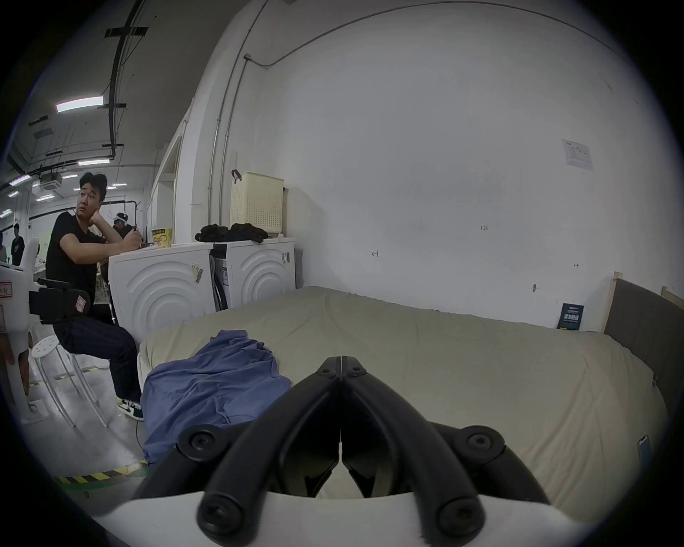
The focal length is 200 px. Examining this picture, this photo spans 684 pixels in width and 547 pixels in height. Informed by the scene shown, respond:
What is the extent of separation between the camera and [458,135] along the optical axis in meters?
0.842

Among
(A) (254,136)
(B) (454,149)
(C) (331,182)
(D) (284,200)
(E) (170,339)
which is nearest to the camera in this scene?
(E) (170,339)

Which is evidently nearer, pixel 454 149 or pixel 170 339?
pixel 170 339

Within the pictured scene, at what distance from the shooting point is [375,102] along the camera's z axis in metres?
1.056

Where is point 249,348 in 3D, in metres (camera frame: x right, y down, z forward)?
(-0.285, 0.229, 0.557)

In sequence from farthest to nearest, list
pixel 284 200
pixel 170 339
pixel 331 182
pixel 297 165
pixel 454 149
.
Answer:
pixel 284 200
pixel 297 165
pixel 331 182
pixel 454 149
pixel 170 339

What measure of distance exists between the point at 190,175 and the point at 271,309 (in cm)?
162.6

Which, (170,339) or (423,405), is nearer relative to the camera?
(423,405)

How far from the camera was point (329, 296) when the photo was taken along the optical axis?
1213 mm

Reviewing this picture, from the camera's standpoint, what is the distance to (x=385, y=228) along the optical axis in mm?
1194

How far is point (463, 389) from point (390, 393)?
0.512 m

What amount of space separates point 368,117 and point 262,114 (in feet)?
4.710

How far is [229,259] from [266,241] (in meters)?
0.289

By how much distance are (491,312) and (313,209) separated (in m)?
1.376

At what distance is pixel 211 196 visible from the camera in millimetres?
1571

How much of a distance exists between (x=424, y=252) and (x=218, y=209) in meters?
1.830

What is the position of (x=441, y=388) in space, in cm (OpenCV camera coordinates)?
(25.7, 29.5, 42.7)

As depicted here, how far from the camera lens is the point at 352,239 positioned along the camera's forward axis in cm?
133.4

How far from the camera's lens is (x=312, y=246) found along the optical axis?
1530 millimetres

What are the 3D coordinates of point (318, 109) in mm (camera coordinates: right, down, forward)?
(-199, -1368, 1310)

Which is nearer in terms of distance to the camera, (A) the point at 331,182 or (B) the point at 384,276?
(B) the point at 384,276

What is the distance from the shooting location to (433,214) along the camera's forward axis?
1.022m

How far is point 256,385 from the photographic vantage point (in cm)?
43.2
